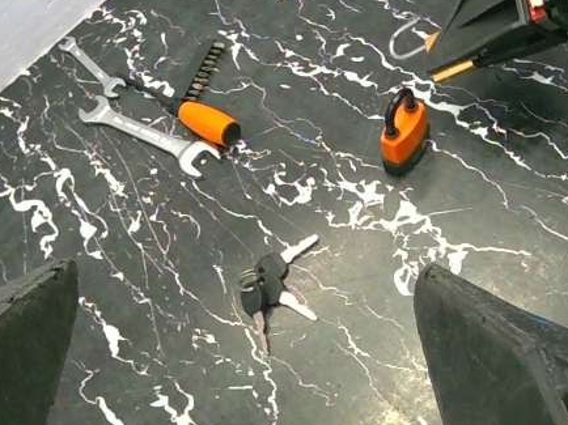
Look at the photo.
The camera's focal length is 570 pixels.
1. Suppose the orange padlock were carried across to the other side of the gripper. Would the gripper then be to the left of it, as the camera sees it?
no
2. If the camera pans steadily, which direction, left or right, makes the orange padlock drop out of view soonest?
left
